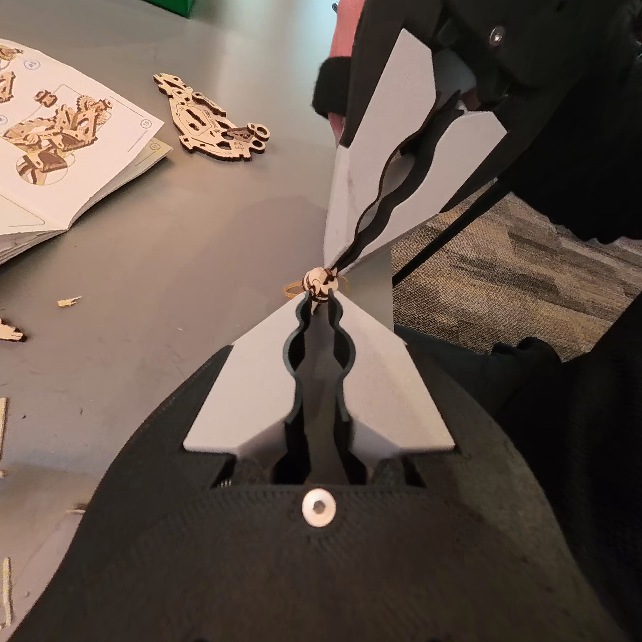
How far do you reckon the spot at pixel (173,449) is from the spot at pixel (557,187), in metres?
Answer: 0.297 metres
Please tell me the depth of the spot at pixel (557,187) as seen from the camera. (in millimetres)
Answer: 211 millimetres
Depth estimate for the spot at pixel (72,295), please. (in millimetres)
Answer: 139 millimetres
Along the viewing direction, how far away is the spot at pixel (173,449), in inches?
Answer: 2.5 inches
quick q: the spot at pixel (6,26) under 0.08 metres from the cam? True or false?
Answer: false
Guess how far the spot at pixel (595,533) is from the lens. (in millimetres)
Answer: 116 millimetres
